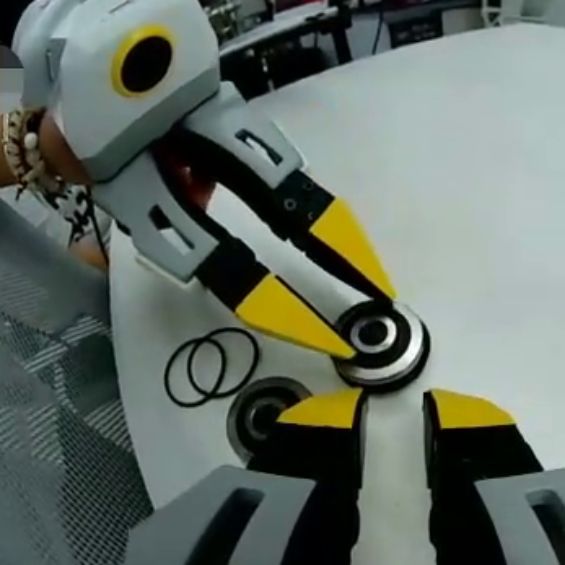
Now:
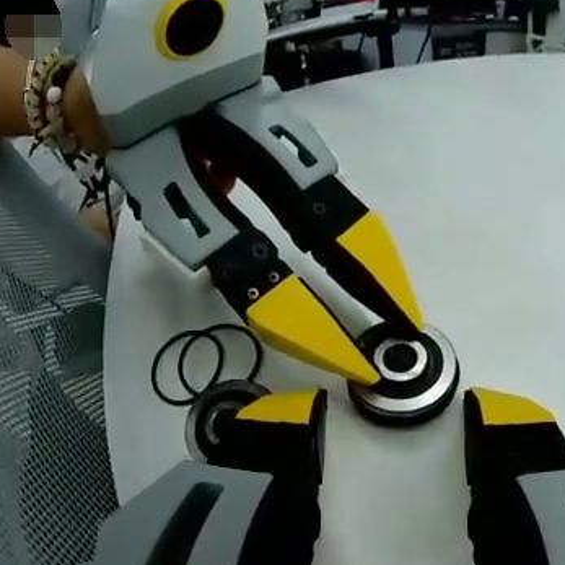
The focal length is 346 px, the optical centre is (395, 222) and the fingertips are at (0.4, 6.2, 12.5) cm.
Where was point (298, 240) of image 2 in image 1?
[277, 230]
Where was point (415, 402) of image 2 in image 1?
[388, 370]
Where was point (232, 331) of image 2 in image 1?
[229, 333]
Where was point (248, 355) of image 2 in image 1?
[247, 353]
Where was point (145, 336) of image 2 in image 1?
[153, 350]
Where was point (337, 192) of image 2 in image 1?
[305, 186]
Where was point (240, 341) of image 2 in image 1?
[238, 341]
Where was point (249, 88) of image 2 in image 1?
[211, 98]
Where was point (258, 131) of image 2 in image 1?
[225, 138]
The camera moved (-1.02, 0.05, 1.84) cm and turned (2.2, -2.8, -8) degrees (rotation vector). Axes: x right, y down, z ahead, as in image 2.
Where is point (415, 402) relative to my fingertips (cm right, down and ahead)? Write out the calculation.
Same point in image 1: (388, 370)
Lens distortion: too large to triangulate
Depth by eye ~ 10.8 cm
Right of the camera ~ 0.7 cm
Down from the camera ~ 6.2 cm
From the fingertips = (right, down, depth) - fingertips = (0.7, 6.2, 10.8) - (0.4, 6.2, 12.5) = (0.3, 0.0, -1.7) cm
Between the fingers? yes
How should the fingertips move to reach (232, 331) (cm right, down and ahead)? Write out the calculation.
Same point in image 1: (229, 333)
Lens distortion: too large to triangulate
Depth by eye ~ 15.4 cm
Right of the camera ~ -8.2 cm
Down from the camera ~ 5.5 cm
From the fingertips = (right, down, depth) - fingertips = (-8.2, 5.5, 15.4) - (0.4, 6.2, 12.5) = (-8.6, -0.7, 2.9) cm
Between the fingers? no
